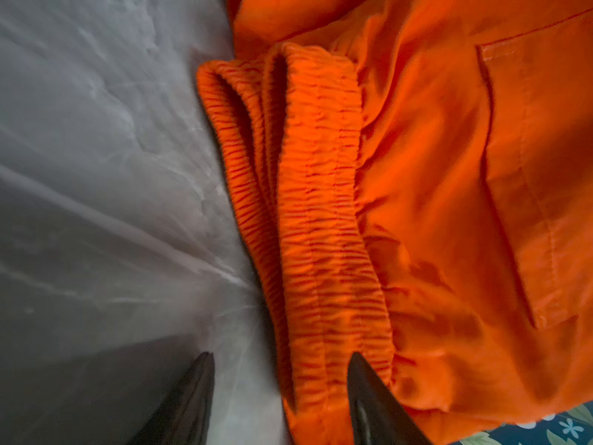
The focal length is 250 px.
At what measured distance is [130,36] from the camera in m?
0.089

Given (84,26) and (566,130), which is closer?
(84,26)

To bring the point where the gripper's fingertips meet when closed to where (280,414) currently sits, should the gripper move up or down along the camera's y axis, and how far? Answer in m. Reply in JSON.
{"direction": "down", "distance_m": 0.040}

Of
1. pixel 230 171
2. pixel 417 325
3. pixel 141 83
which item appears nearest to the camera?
pixel 141 83

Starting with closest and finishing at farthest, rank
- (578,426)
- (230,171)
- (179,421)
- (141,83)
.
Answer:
1. (179,421)
2. (141,83)
3. (230,171)
4. (578,426)

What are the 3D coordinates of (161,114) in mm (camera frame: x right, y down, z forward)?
(-53, -39, 94)

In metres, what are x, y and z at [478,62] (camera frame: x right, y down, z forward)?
(0.094, -0.078, 0.136)

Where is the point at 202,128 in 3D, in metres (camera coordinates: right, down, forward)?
(-0.044, -0.040, 0.113)

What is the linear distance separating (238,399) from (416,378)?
9.3 centimetres

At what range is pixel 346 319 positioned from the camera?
0.349ft

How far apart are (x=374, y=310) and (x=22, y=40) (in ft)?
0.465

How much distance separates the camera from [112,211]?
0.073 m

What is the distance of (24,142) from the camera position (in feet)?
0.191

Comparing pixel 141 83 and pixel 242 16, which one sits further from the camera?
pixel 242 16

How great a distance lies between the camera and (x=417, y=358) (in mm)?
135

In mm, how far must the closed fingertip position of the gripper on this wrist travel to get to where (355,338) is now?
34

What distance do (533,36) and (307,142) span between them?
5.22 inches

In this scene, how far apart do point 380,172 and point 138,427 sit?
0.460 ft

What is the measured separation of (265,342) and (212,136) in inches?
3.89

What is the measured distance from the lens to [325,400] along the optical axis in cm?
10.4

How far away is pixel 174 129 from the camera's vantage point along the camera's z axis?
99mm

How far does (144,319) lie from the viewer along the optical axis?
76mm

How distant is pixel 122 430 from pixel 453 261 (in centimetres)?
16.7

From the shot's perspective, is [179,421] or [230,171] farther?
[230,171]

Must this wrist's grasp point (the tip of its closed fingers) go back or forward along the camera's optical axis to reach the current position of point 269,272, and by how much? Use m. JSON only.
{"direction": "forward", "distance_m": 0.024}

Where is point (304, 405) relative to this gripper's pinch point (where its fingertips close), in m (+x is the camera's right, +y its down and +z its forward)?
(0.009, 0.020, 0.011)

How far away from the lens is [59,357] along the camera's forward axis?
57mm
